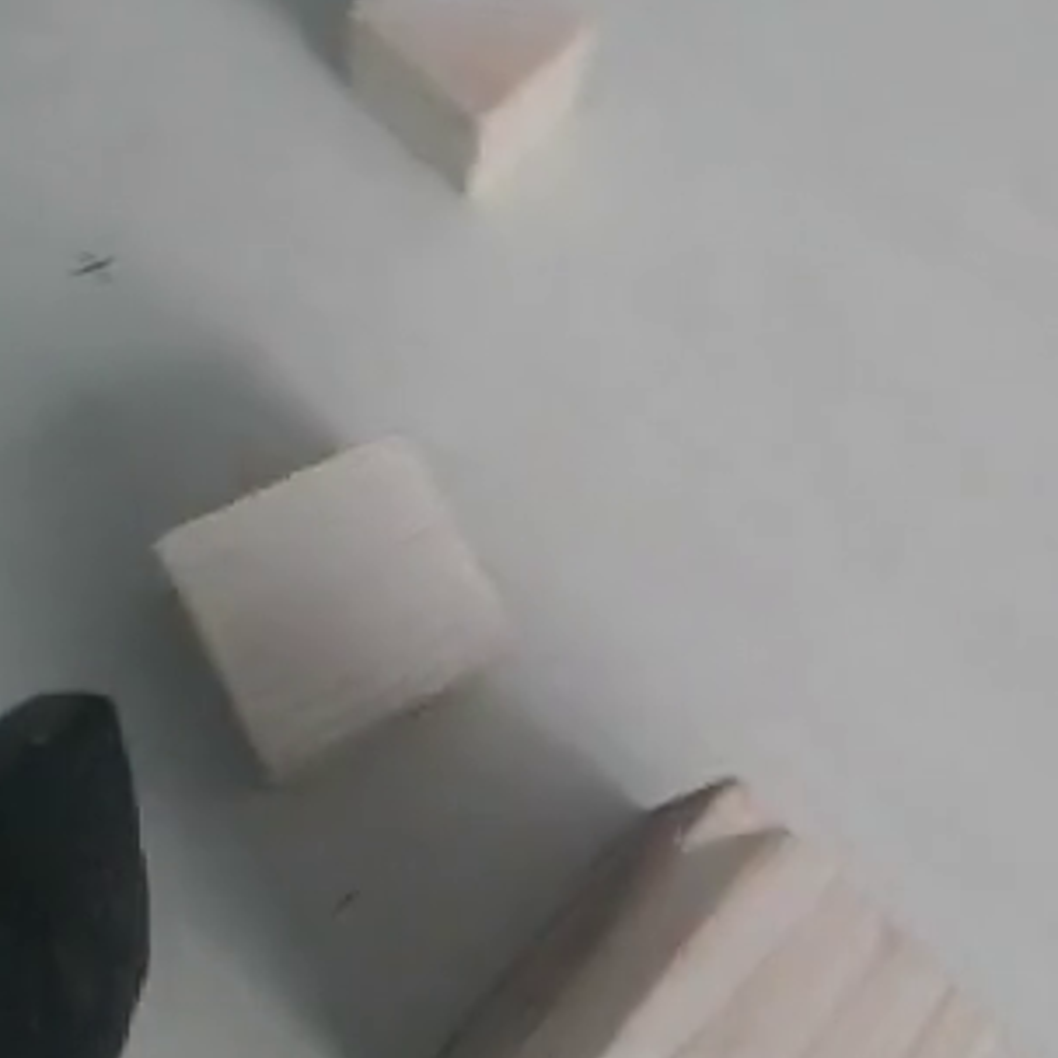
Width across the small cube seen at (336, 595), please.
Close to 5.0 centimetres.
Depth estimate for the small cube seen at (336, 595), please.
Somewhere near 32.0 centimetres.
